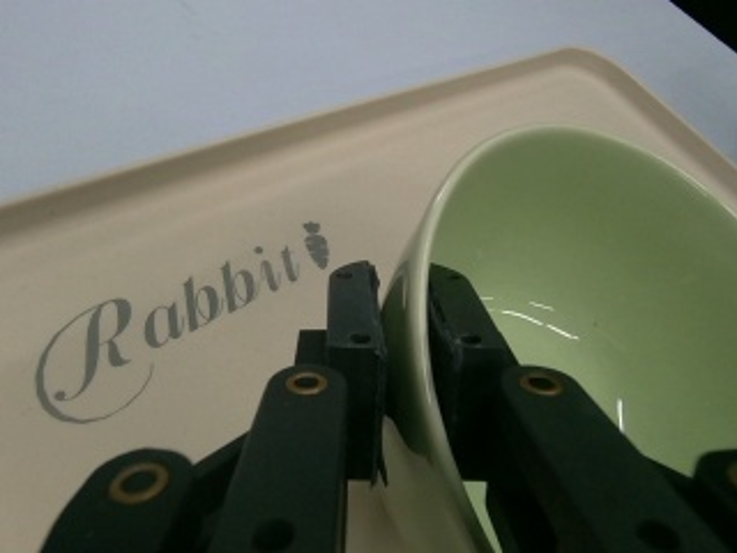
So how far is the tray at (28, 286) from the green bowl at (602, 286)? Answer in a sentence.
The real-world distance between the tray at (28, 286) and the green bowl at (602, 286) is approximately 15.8 centimetres.
Tell me how far into the scene the tray at (28, 286) sits, measured from the camera. Answer in a sentence.
The image puts the tray at (28, 286) at a depth of 13.6 centimetres.
What's the z-distance of the green bowl at (602, 286) from the camera? Answer in a sentence.
The z-distance from the camera to the green bowl at (602, 286) is 13.4 centimetres.
Is the distance from the camera to the point at (489, 346) greater than the distance to the point at (441, 40)? (Y/N)
N.
Please tell me the depth of the point at (593, 86) as seen from the camera. Answer in a sentence.
The scene depth at the point at (593, 86) is 31.6 centimetres.
From where this photo was taken, how far away is the point at (58, 496)? Answer in a sentence.
Relative to the camera, the point at (58, 496) sits at a depth of 11.4 centimetres.
Give me the depth of the point at (394, 187). Answer in a sentence.
The depth of the point at (394, 187) is 20.7 centimetres.
From this vantage point, how far off is the point at (484, 250)? Answer in a sentence.
The range from the camera to the point at (484, 250) is 13.1 centimetres.
